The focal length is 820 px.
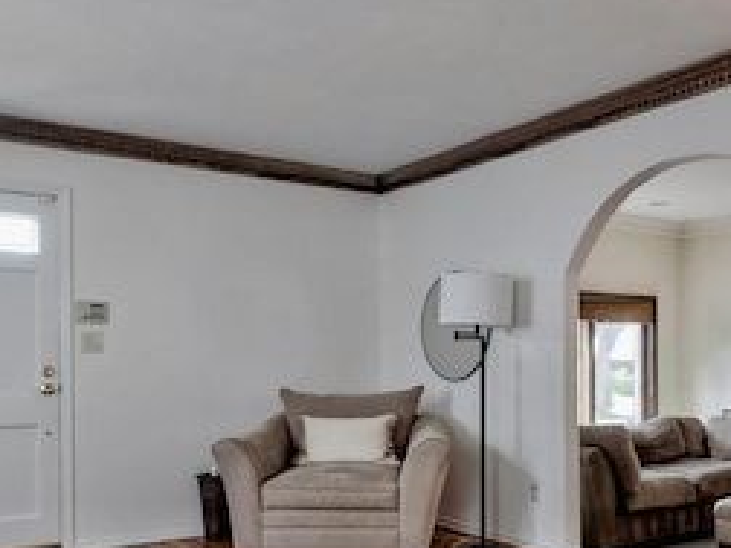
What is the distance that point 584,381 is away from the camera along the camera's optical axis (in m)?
6.99

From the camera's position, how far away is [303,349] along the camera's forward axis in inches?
216

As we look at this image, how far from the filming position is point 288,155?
17.5 feet

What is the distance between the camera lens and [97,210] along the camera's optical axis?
4848 mm

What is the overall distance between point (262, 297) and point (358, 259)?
0.79 meters

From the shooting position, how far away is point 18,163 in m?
4.67

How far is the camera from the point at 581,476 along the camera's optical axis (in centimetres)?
441

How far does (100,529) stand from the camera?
4.63m

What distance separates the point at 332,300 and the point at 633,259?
3031mm

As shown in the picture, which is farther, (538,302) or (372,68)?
(538,302)

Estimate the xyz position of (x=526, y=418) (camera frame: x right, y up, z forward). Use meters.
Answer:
(0.93, -0.84, 4.56)

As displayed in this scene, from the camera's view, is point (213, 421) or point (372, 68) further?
point (213, 421)

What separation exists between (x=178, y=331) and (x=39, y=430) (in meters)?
0.97

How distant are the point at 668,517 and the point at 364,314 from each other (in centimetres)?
242

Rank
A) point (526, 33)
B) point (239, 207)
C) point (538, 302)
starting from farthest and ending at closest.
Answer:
point (239, 207)
point (538, 302)
point (526, 33)

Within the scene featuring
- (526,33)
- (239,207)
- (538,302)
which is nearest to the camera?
(526,33)

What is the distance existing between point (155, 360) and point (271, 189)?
1357 mm

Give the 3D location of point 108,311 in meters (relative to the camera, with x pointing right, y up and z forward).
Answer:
(-1.47, -0.24, 4.82)

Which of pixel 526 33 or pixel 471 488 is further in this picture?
pixel 471 488

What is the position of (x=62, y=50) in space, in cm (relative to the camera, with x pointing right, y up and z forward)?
(-127, 92, 367)

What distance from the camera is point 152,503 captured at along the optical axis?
15.8 feet

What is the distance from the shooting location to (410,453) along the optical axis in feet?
13.8

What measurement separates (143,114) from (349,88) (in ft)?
3.92
